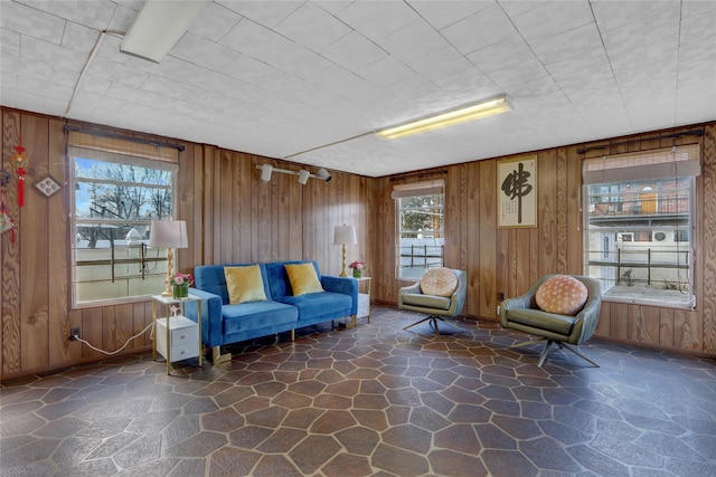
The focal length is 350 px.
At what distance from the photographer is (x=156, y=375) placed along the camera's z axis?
317 centimetres

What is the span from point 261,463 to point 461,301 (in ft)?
10.7

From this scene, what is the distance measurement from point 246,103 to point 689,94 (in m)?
3.74

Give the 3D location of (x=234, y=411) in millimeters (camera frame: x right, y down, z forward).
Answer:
(-901, 1264, 2533)

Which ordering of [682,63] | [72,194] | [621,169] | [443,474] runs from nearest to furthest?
[443,474]
[682,63]
[72,194]
[621,169]

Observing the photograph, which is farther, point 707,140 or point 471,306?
point 471,306

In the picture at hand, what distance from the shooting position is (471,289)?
5367 mm

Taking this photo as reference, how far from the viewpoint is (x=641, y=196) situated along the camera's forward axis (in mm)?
4102

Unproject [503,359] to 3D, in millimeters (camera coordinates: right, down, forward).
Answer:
(1509, 1249, 3594)

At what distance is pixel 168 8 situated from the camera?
67.6 inches

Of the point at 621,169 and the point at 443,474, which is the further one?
the point at 621,169

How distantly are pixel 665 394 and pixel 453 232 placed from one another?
10.6 ft

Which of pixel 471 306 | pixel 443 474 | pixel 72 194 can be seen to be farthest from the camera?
pixel 471 306

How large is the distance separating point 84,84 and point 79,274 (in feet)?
6.51

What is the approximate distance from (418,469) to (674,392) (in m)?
2.38

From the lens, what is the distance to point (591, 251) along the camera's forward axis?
14.5ft

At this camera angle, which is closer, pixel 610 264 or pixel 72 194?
pixel 72 194

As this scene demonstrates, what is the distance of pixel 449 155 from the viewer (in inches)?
197

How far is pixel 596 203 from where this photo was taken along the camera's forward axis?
4.38 metres

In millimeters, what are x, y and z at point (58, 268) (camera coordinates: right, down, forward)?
(-2875, 290, 3340)

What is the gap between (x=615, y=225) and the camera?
424cm

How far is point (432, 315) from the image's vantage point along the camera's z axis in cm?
452

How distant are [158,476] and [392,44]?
2.78 meters
